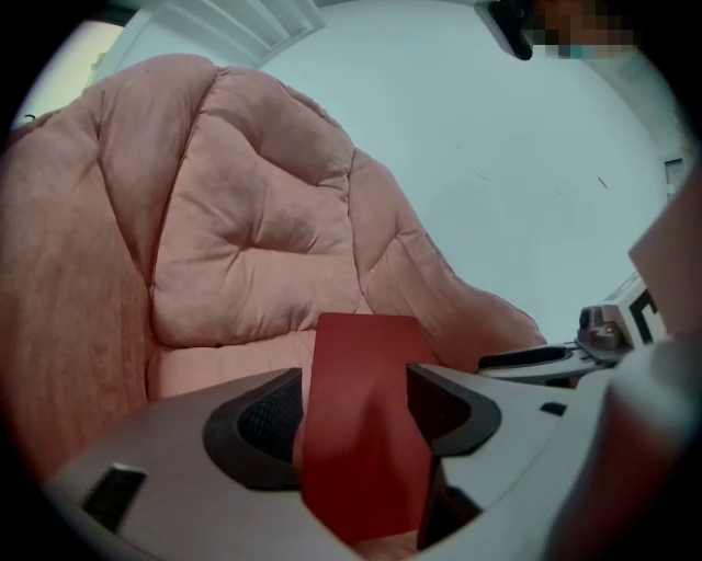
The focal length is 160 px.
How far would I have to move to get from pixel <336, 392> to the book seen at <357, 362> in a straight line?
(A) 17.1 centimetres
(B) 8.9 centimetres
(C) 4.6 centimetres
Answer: C
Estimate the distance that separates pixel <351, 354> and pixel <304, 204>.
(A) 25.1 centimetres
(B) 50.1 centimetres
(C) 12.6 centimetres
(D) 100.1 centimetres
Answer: A
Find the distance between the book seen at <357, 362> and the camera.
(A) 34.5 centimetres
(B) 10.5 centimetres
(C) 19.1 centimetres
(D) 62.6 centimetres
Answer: C
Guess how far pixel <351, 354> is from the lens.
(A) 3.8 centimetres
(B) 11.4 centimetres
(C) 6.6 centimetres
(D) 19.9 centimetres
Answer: D
